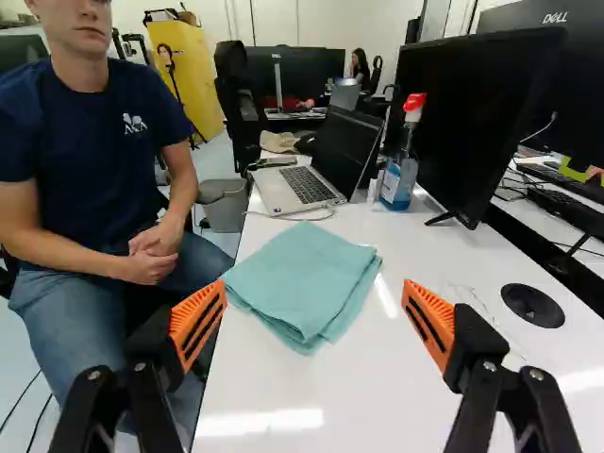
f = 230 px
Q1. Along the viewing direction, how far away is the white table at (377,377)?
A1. 272 millimetres

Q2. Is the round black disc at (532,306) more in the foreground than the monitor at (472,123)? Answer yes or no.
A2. yes

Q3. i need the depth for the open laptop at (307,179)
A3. 741 millimetres

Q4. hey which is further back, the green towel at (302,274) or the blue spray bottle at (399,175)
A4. the blue spray bottle

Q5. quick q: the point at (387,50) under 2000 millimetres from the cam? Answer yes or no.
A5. no

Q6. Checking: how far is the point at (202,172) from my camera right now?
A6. 2940 millimetres

